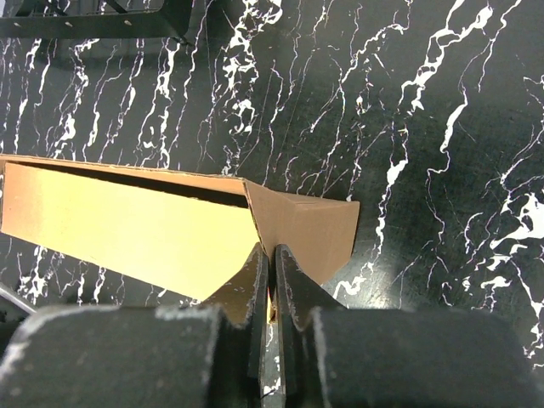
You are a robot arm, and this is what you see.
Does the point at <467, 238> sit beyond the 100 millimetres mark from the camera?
yes
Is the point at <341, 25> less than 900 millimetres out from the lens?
yes
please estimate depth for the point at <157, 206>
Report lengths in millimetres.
Depth: 205 millimetres.
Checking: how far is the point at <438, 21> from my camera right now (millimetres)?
Estimated at 323 millimetres.
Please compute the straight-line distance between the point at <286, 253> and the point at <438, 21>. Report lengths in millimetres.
321 millimetres
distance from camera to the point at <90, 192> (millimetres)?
233 millimetres.
